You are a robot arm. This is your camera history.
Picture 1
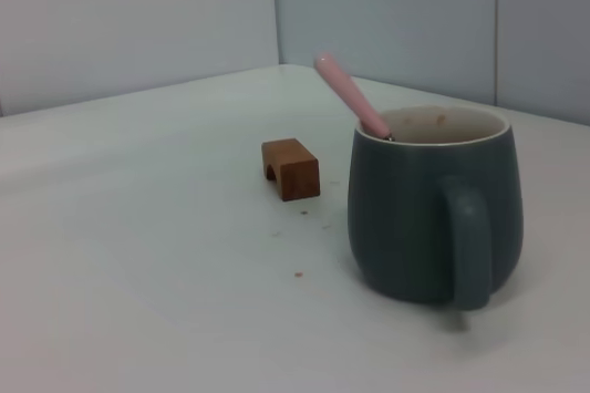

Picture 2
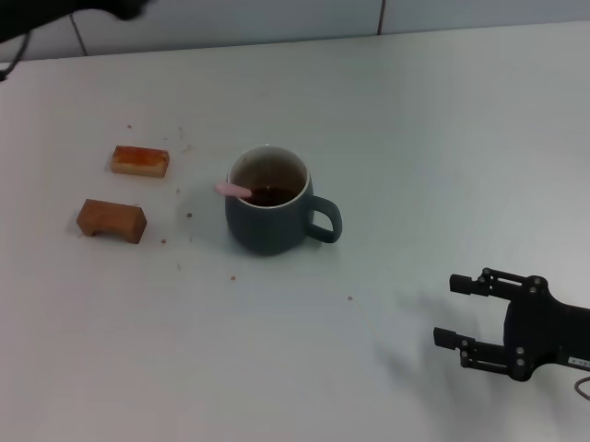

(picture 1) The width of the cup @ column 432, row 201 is 8.5 cm.
